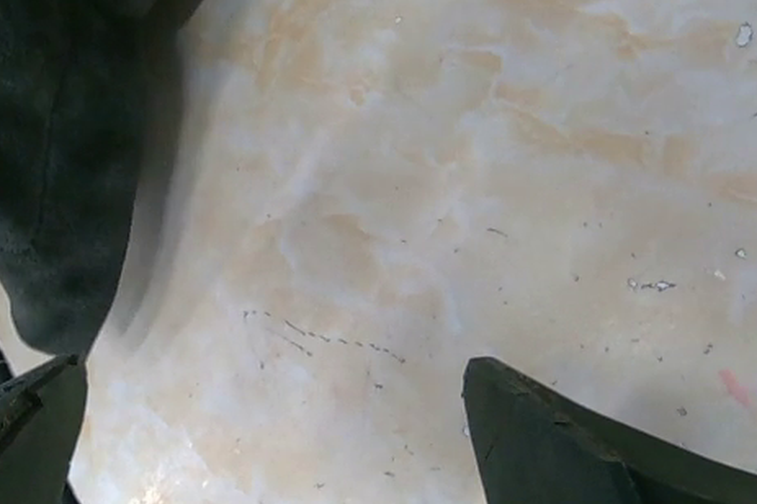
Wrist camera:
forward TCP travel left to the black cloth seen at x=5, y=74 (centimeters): 11.0
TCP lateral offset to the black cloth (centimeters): 9.1 left
